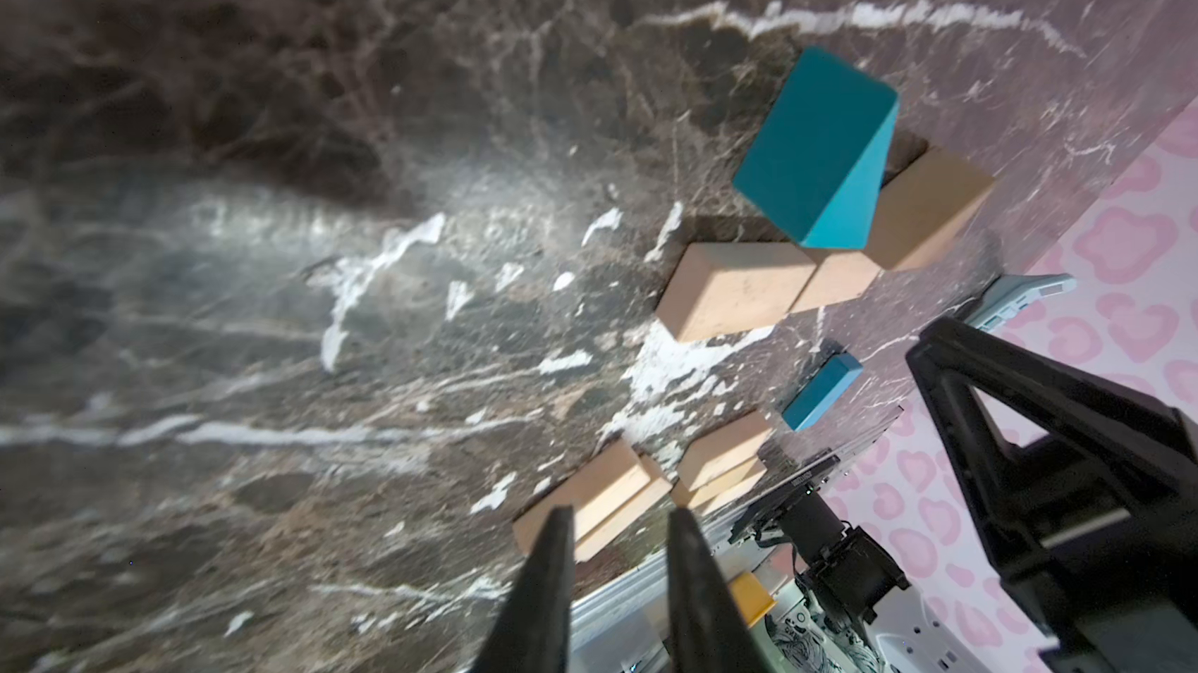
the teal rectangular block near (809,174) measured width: 0.034 m
